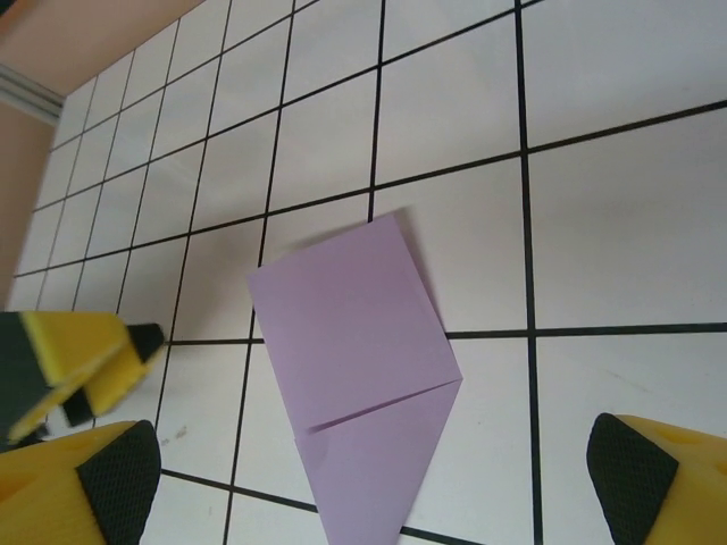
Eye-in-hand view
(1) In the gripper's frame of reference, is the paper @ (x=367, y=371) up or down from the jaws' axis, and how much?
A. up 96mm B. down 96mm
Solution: B
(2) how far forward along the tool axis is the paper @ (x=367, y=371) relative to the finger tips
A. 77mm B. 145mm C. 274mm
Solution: B
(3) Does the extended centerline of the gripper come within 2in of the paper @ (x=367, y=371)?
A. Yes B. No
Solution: B
